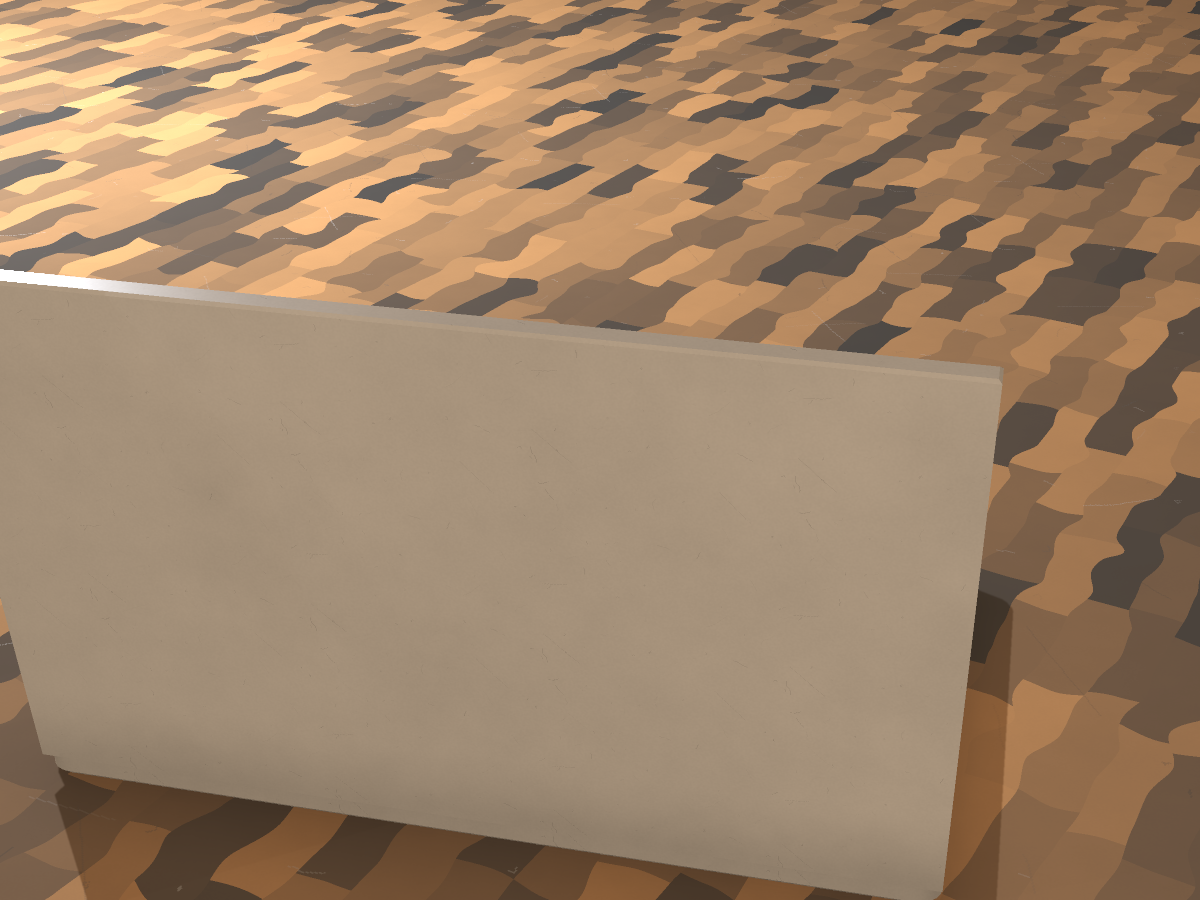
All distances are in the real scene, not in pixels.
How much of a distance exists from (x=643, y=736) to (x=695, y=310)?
0.496 m

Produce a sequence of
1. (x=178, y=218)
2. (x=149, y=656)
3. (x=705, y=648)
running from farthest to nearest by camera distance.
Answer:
(x=178, y=218) > (x=149, y=656) > (x=705, y=648)

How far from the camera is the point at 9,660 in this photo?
2.327 ft

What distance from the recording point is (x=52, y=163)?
1.266m

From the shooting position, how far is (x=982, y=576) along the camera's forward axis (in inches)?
30.46

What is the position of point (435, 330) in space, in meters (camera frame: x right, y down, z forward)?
(-0.045, -0.032, 0.502)

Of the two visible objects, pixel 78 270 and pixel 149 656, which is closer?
pixel 149 656

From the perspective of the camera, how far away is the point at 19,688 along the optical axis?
0.692 metres

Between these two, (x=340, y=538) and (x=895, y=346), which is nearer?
(x=340, y=538)

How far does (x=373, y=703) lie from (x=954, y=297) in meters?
0.568

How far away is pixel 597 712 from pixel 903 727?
0.307 ft

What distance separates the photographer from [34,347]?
538 millimetres

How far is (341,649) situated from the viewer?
579 millimetres

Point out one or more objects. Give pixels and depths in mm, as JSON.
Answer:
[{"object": "laptop", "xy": [498, 573], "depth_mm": 547}]

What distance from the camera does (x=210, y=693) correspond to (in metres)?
0.604

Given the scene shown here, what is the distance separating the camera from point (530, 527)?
53.4 cm

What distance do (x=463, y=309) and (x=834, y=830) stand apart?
0.521m

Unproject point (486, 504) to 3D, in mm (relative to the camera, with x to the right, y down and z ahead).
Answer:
(-33, 16, 533)
